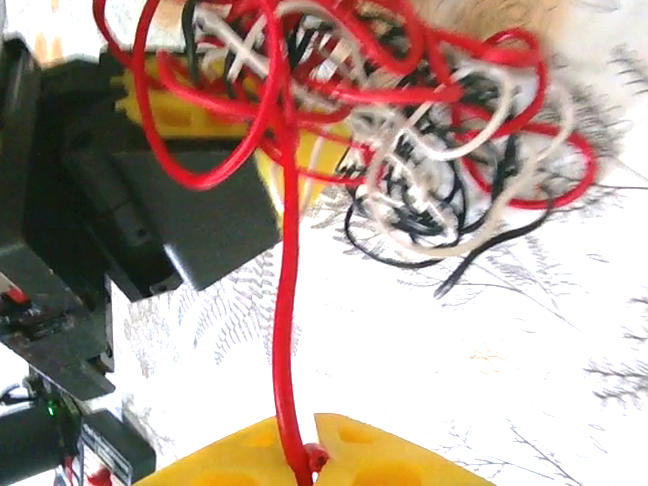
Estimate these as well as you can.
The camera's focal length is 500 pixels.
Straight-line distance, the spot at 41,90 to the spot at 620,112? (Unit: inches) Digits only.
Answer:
5.8
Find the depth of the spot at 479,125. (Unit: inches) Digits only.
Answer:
5.6
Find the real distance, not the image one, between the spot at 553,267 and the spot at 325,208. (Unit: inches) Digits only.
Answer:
3.4
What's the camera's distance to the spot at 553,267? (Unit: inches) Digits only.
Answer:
5.4
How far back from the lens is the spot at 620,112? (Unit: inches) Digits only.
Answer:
4.8
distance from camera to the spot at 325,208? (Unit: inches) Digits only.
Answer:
7.6
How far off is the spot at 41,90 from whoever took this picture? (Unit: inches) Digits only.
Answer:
5.2
